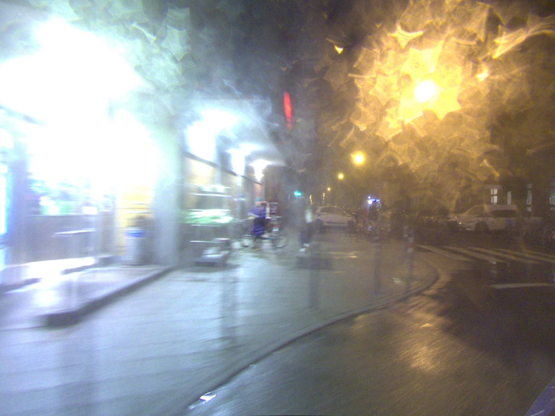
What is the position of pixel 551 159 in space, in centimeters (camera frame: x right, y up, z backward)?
(1975, 337, -2400)

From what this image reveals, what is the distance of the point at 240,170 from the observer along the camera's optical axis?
13.0 m

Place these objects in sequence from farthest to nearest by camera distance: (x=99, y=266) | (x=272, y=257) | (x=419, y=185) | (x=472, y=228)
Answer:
(x=419, y=185) > (x=472, y=228) > (x=272, y=257) > (x=99, y=266)

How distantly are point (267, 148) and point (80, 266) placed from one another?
8.90 meters

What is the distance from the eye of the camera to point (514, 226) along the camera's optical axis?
1713 centimetres

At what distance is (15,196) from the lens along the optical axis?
459 centimetres

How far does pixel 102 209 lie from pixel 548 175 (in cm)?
2902

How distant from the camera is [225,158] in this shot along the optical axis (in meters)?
11.0

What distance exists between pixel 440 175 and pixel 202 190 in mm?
41691

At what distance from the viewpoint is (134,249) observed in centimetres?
661

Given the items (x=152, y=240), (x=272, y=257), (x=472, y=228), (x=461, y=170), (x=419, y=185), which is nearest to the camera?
(x=152, y=240)

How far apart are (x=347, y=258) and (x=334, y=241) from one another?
4629 millimetres

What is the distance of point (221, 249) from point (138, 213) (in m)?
2.03

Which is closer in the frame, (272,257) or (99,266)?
(99,266)

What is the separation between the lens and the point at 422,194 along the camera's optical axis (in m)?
52.8

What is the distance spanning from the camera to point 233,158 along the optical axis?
39.5 feet

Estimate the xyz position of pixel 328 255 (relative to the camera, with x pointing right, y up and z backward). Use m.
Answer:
(1.43, -1.28, -9.57)

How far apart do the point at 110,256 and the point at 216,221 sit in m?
2.14

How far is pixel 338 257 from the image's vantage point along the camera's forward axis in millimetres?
9189

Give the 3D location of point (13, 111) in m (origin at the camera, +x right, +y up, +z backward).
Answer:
(-3.37, 1.19, -4.53)

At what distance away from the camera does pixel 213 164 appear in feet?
31.8

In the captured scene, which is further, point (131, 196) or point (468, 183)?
point (468, 183)
